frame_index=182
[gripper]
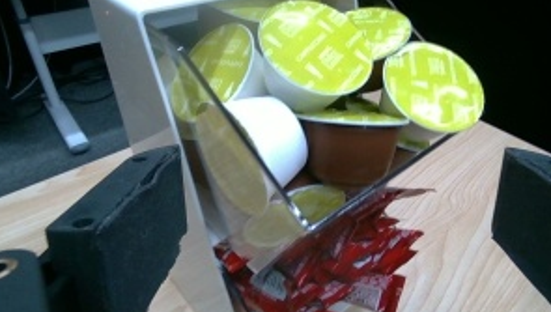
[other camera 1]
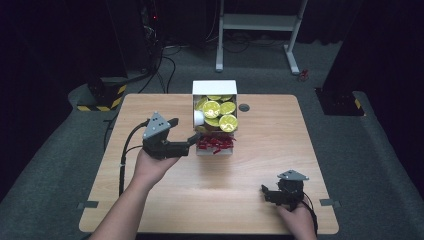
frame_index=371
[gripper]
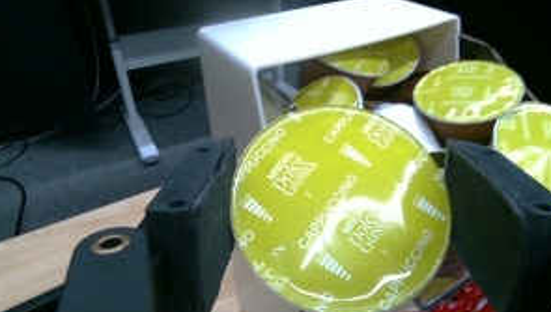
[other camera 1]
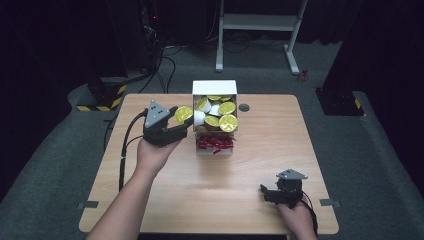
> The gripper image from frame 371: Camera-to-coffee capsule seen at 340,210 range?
Approx. 8.2 cm.
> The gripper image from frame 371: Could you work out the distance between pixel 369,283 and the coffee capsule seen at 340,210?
Approx. 1.5 cm.
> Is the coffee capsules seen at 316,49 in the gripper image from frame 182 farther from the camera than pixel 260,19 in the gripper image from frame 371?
No.
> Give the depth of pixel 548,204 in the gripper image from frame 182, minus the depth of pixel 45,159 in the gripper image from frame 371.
-155.1 cm.
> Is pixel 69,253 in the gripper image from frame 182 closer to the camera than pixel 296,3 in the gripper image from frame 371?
Yes.
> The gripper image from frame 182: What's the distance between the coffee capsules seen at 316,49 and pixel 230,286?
Approx. 15.7 cm.
